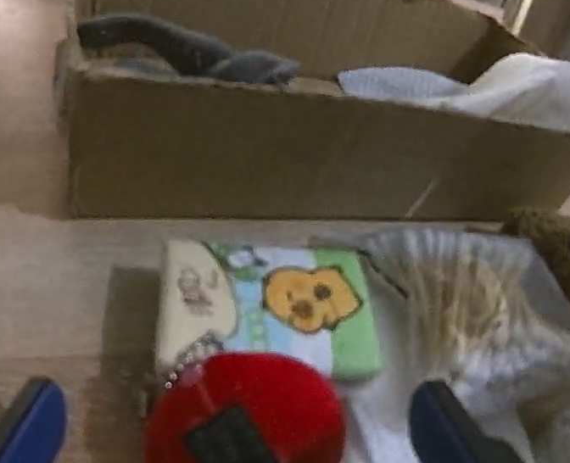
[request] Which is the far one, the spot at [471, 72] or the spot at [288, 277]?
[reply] spot at [471, 72]
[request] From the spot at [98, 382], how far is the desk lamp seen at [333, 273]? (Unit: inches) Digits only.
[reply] Not in view.
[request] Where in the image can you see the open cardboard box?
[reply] [321, 145]
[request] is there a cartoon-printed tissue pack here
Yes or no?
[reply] Yes.
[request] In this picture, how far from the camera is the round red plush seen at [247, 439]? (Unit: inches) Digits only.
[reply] 4.4
